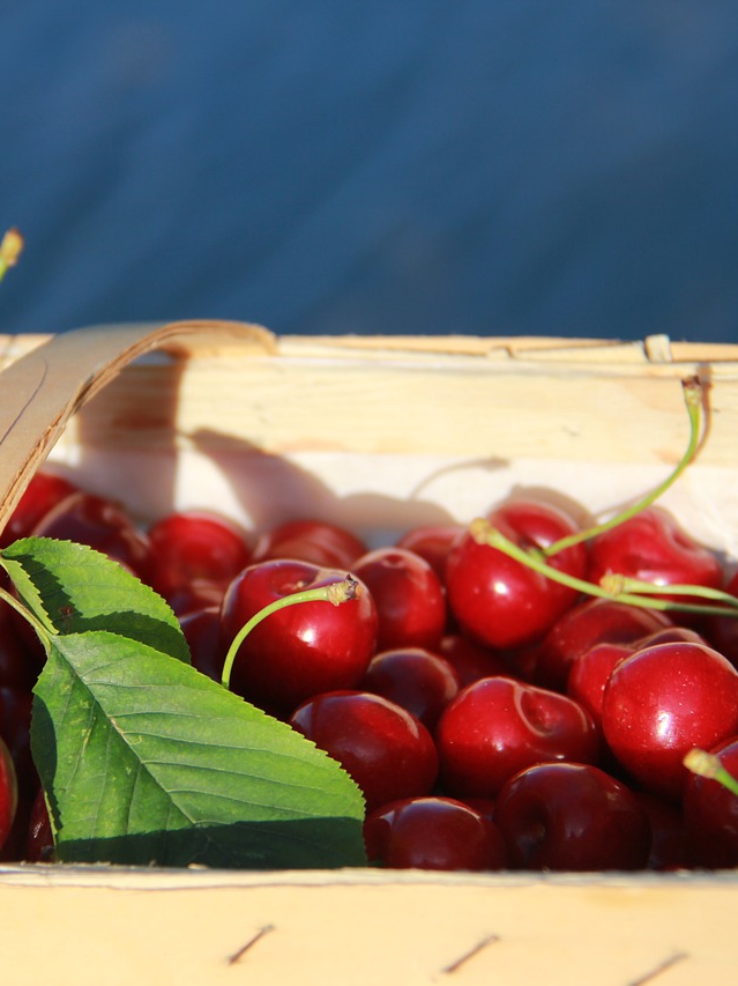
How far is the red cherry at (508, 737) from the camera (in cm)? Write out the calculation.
Endpoints: (436, 739), (600, 740)
Actual size ≈ 2.8 cm
Size in pixels = √((600 − 436)² + (740 − 739)²) = 164 px
Focal length ≈ 4520 px
Distance from the camera = focal length × actual size ÷ size in pixels = 4520 × 2.8 ÷ 164 = 77.2 cm
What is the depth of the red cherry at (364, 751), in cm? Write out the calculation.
Endpoints: (328, 692), (421, 796)
Actual size ≈ 2.3 cm
Size in pixels = √((421 − 328)² + (796 − 692)²) = 140 px
Distance from the camera = focal length × actual size ÷ size in pixels = 4520 × 2.3 ÷ 140 = 74.3 cm
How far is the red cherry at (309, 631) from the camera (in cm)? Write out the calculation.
Endpoints: (220, 636), (377, 636)
Actual size ≈ 2.7 cm
Size in pixels = 377 − 220 = 157 px
Distance from the camera = focal length × actual size ÷ size in pixels = 4520 × 2.7 ÷ 157 = 77.7 cm
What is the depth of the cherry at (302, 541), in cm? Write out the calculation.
Endpoints: (259, 540), (365, 550)
Actual size ≈ 2.0 cm
Size in pixels = √((365 − 259)² + (550 − 540)²) = 106 px
Distance from the camera = focal length × actual size ÷ size in pixels = 4520 × 2.0 ÷ 106 = 85.3 cm
